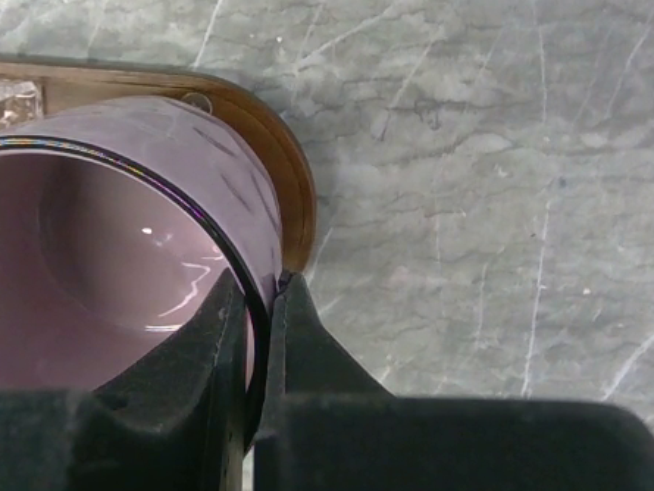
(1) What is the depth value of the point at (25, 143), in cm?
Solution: 11.1 cm
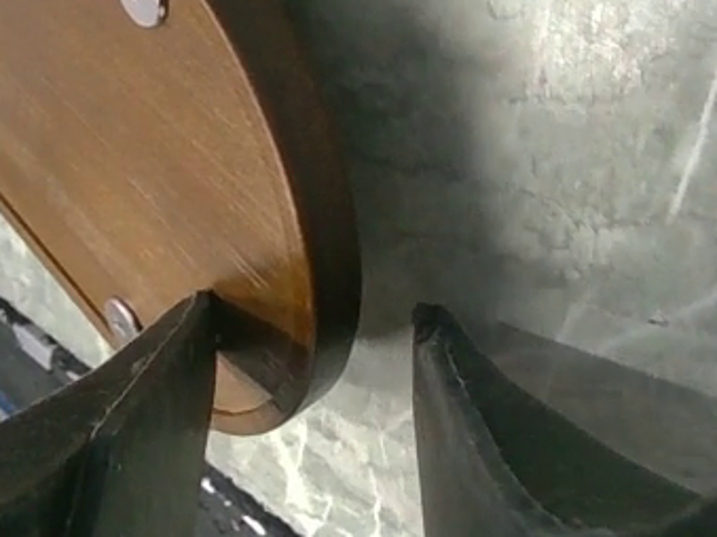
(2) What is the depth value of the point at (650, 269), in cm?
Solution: 11.6 cm
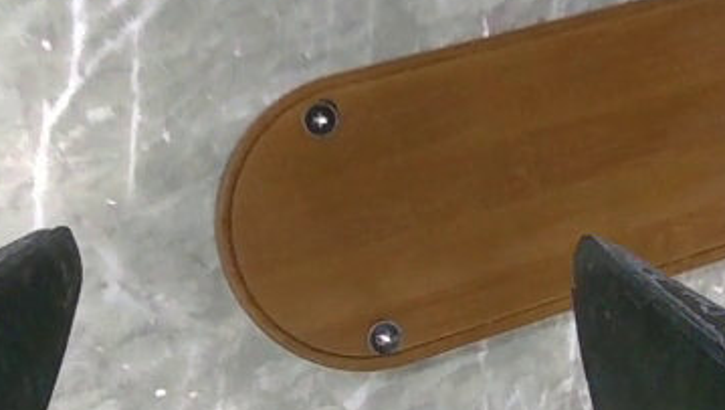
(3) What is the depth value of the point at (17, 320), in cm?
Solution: 12.5 cm
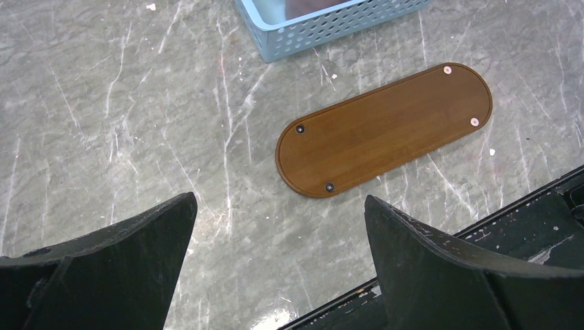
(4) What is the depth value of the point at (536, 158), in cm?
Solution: 41.9 cm
